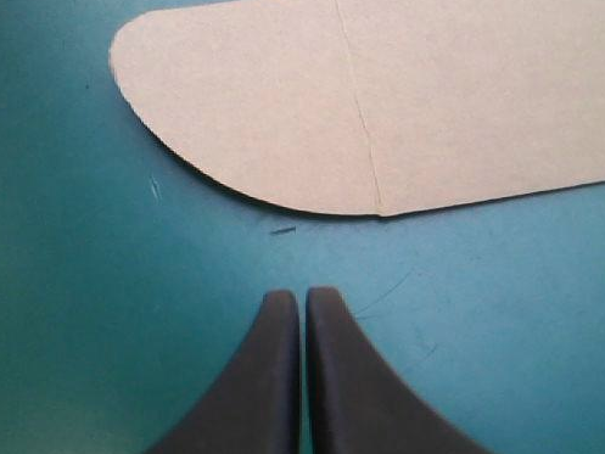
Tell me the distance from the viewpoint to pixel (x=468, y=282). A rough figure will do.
Roughly 9 in.
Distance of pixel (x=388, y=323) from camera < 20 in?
Yes.
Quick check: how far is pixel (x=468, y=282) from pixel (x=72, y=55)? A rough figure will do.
Roughly 7 in.
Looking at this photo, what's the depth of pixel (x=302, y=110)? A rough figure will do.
Roughly 9 in.
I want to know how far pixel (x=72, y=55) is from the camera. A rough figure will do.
Roughly 9 in.
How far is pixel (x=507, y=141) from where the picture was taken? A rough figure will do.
Roughly 9 in.
